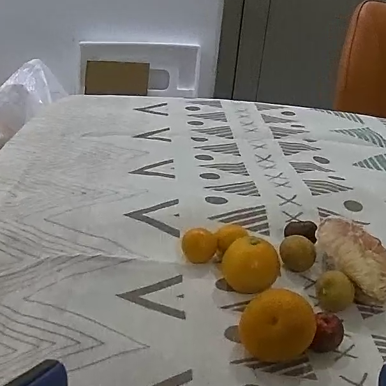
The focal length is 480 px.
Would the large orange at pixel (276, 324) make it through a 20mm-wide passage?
no

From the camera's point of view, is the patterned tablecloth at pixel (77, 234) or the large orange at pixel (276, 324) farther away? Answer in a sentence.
When the large orange at pixel (276, 324) and the patterned tablecloth at pixel (77, 234) are compared by camera distance, the farther is the patterned tablecloth.

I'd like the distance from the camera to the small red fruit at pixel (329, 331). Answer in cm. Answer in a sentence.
Measured from the camera, the small red fruit at pixel (329, 331) is 27.4cm away.

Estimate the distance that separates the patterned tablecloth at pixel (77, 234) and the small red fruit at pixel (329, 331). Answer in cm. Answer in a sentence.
Taking depth into account, the patterned tablecloth at pixel (77, 234) and the small red fruit at pixel (329, 331) are 19.4cm apart.

